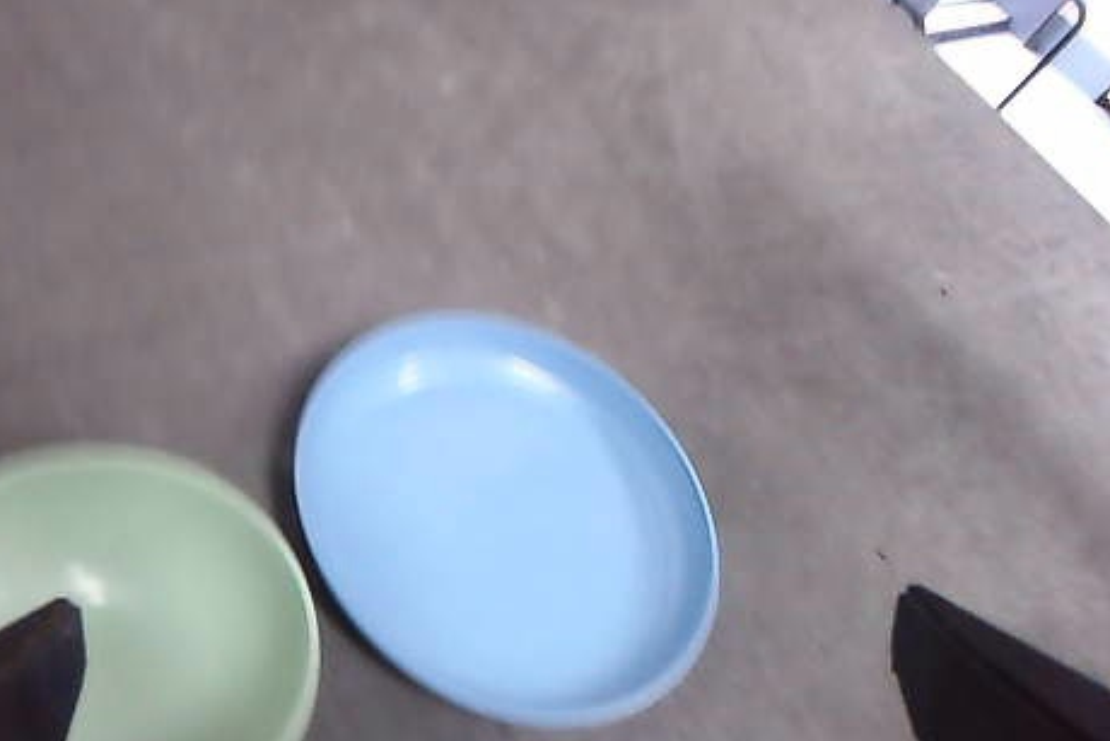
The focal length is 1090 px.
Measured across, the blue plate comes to 200 mm.
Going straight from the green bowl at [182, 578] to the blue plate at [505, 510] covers 150 mm.
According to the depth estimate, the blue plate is 491 mm from the camera.
